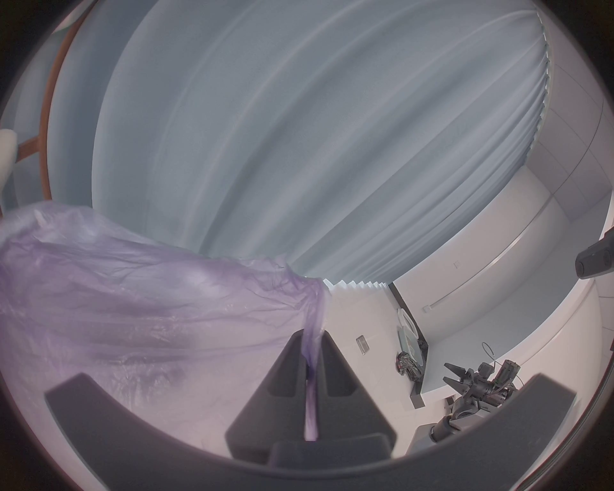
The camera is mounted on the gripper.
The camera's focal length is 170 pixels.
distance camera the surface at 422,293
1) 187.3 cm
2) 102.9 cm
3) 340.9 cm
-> 1)
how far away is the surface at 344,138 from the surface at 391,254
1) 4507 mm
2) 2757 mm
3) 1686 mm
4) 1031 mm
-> 4)
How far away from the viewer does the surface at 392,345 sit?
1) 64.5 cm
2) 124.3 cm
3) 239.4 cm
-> 2)
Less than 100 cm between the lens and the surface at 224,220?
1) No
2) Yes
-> 2)
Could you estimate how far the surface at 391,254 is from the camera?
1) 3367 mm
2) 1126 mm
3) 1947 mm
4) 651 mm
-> 2)
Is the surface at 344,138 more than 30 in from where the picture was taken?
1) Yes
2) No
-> 2)
